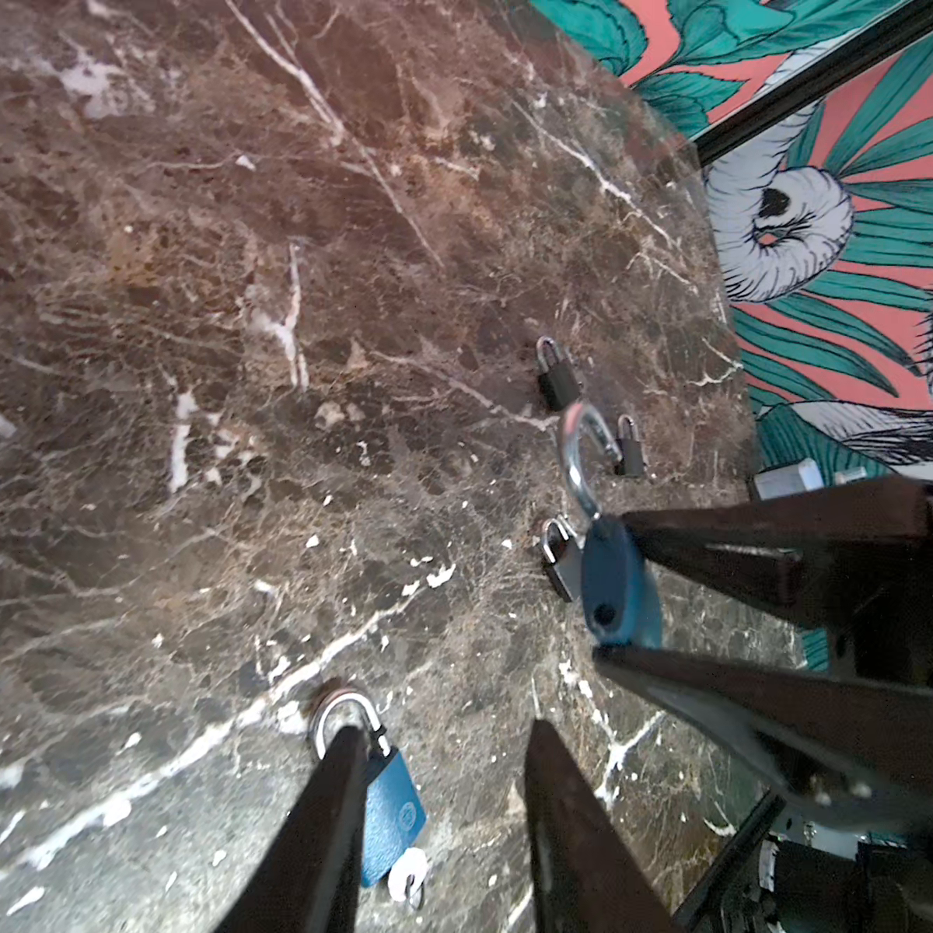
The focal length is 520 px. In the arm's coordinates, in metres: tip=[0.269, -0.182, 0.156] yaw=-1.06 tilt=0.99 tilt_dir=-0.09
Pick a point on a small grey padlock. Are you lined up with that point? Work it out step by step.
Small grey padlock: pixel (633, 458)
Spot straight below the gripper: (182, 686)
Gap right in the image ≈ 0.326 m
Gap up in the image ≈ 0.140 m
Image right, in the arm's axes = (cos(yaw), sin(yaw)) = (cos(-1.06), sin(-1.06)) = (0.489, -0.872)
Image up, in the arm's axes = (-sin(yaw), cos(yaw)) = (0.872, 0.489)
Move = gap right · image right + gap up · image up = 0.326 · (0.489, -0.872) + 0.140 · (0.872, 0.489) = (0.281, -0.216) m
New position = tip + move = (0.269, -0.182) + (0.281, -0.216) = (0.550, -0.398) m
Length of the move = √(0.281² + (-0.216)²) = 0.354 m
Lined up (within 0.02 m)? 0.354 ≥ 0.02, so no
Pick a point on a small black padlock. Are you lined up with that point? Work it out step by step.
Small black padlock: pixel (560, 542)
Spot straight below the gripper: (182, 686)
Gap right in the image ≈ 0.230 m
Gap up in the image ≈ 0.068 m
Image right, in the arm's axes = (cos(yaw), sin(yaw)) = (cos(-1.06), sin(-1.06)) = (0.489, -0.872)
Image up, in the arm's axes = (-sin(yaw), cos(yaw)) = (0.872, 0.489)
Move = gap right · image right + gap up · image up = 0.230 · (0.489, -0.872) + 0.068 · (0.872, 0.489) = (0.172, -0.167) m
New position = tip + move = (0.269, -0.182) + (0.172, -0.167) = (0.441, -0.349) m
Length of the move = √(0.172² + (-0.167)²) = 0.240 m
Lined up (within 0.02 m)? 0.240 ≥ 0.02, so no
